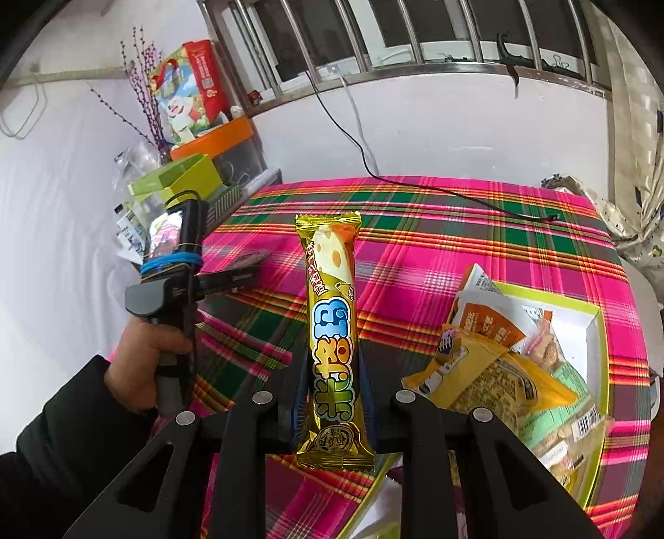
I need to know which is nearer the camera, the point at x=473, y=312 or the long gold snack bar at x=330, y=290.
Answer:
long gold snack bar at x=330, y=290
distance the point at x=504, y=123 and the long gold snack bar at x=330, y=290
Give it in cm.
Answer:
58.6
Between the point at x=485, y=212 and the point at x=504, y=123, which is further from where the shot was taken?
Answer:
point at x=504, y=123
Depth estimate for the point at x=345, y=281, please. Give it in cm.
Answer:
11.5
